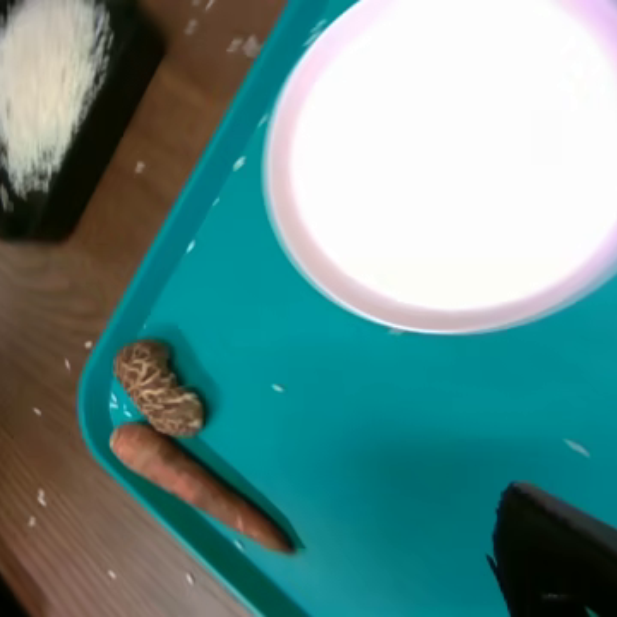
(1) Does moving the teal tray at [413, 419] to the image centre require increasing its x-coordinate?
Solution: No
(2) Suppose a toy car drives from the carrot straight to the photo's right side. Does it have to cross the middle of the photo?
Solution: Yes
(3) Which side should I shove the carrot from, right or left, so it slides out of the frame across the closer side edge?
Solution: Right
